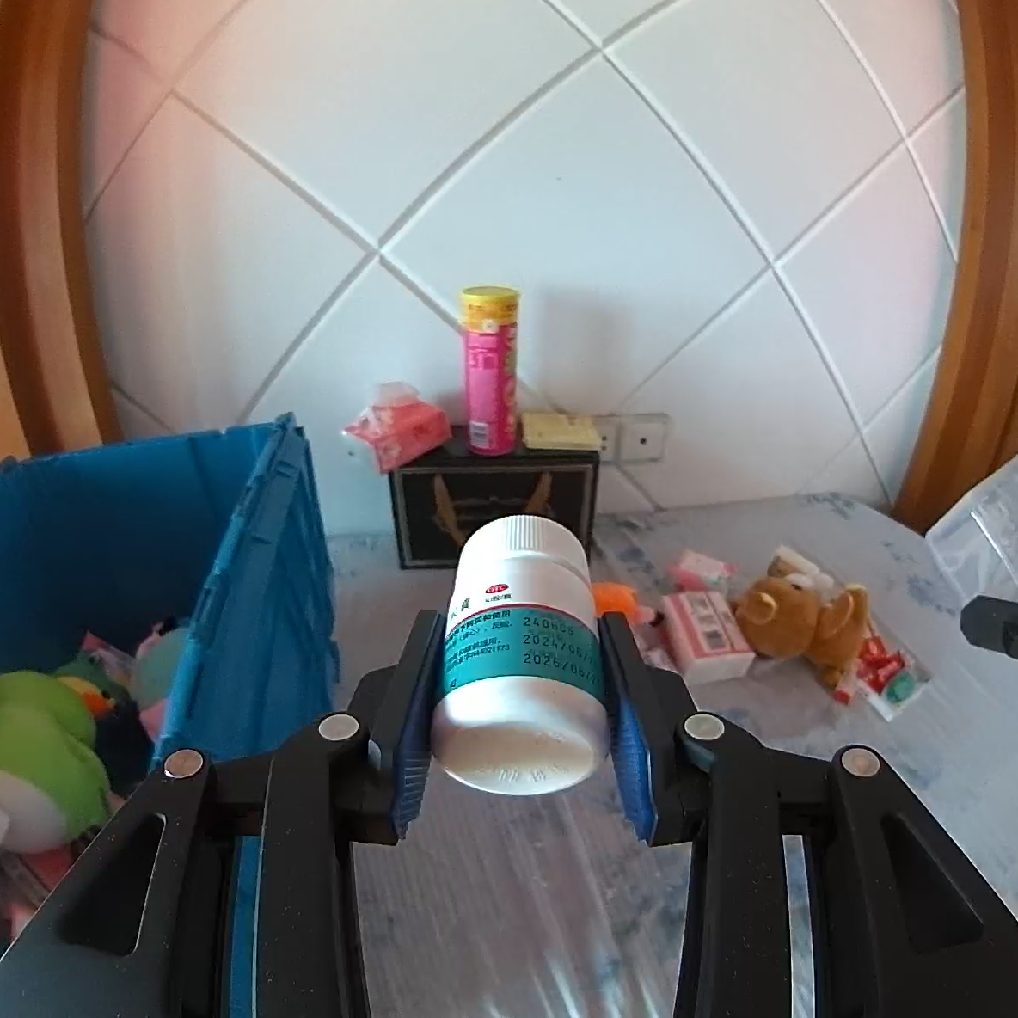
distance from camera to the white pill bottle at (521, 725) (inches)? 3.2 in
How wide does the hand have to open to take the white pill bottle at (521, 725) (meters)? 0.030 m
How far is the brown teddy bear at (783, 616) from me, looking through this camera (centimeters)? 55.4 cm
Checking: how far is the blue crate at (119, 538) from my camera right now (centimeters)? 49.1 cm
